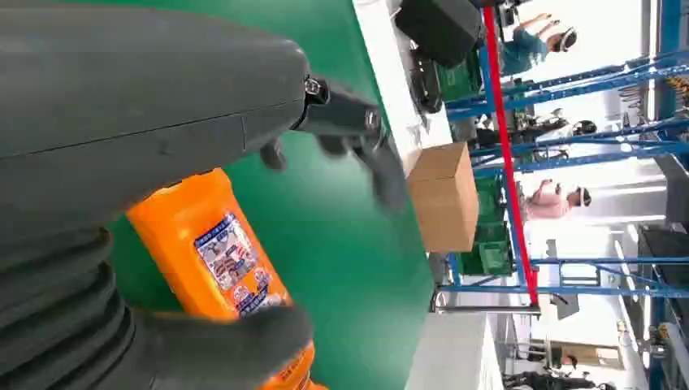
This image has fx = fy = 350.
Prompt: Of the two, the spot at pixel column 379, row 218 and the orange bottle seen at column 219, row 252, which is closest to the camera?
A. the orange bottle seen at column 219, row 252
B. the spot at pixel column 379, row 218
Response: A. the orange bottle seen at column 219, row 252

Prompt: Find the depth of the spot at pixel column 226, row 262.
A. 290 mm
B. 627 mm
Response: A. 290 mm

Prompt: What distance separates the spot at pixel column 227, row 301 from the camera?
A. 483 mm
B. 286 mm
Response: B. 286 mm

